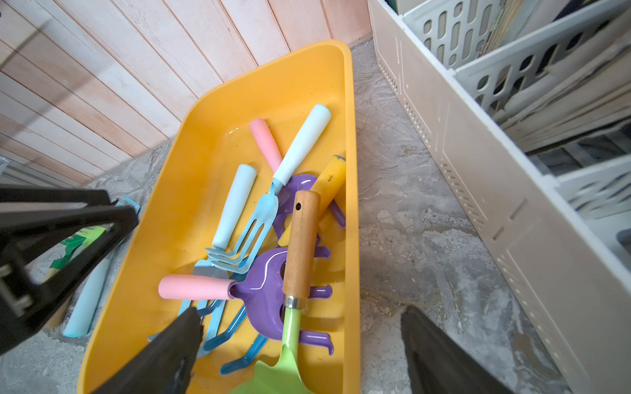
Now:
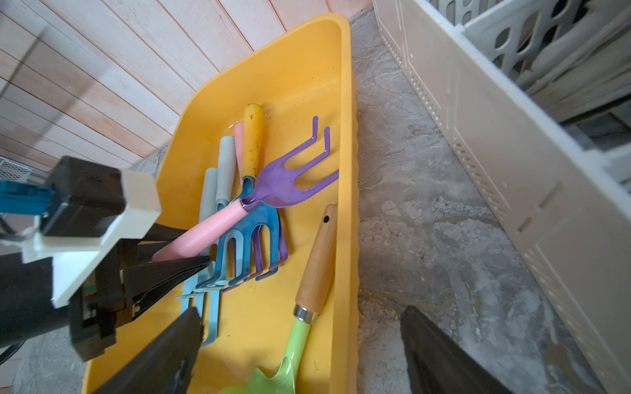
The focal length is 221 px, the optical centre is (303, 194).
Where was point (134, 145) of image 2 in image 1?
[125, 144]
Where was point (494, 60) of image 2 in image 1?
[476, 99]
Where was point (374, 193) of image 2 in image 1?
[371, 203]
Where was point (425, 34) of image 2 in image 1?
[421, 71]
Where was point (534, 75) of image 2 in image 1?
[507, 114]
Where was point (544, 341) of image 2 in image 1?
[512, 331]
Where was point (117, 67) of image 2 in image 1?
[118, 66]
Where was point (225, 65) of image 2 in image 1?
[228, 75]
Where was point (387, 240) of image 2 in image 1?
[382, 245]
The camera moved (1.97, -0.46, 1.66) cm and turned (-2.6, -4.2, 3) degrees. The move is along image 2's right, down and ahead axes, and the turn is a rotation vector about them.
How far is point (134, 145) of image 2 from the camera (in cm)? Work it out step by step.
Match in image 1: (125, 144)
Lens distortion: small
With the camera's turn undone = (125, 144) rotated by (2.6, 4.2, -3) degrees = (146, 145)
Disparity in x = 146 - 134 = 12 px
Pixels from centre = 146 - 303 = -157 px
Depth = (focal length * move right - pixels from centre * move ahead) / disparity = (221 * 1.97 - (-157) * 1.66) / 12 = (435.37 - (-260.62)) / 12 = 695.99 / 12 = 58.0 cm
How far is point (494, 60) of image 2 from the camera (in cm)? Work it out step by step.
Match in image 1: (476, 99)
Lens distortion: small, but non-square pixels can throw off triangulation
Depth by eye: about 13.1 cm
